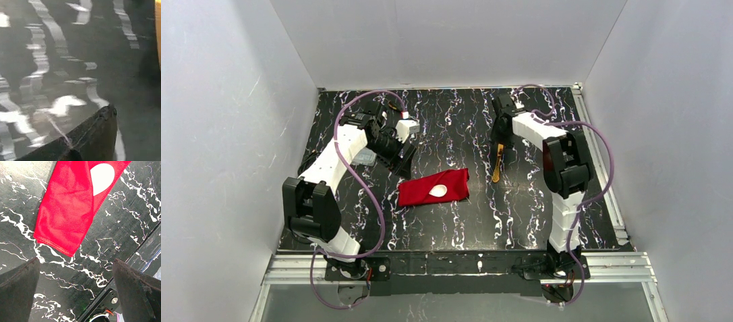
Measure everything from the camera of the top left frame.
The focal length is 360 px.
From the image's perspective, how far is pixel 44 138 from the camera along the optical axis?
19.4cm

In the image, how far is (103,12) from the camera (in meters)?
0.155

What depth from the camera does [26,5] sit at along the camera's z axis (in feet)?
0.545

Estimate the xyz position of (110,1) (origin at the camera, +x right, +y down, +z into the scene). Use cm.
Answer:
(1.3, -3.3, 15.2)

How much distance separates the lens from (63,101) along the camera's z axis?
181 mm

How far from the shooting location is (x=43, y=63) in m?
0.175

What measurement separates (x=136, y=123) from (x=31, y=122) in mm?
53

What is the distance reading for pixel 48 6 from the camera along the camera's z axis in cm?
16.3

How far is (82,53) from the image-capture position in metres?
0.167

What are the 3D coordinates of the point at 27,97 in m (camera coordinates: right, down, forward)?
(-0.024, 0.008, 0.187)

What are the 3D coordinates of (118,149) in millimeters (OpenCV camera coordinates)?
(19, 34, 183)

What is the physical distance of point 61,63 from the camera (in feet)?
0.565

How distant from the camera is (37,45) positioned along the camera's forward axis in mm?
173
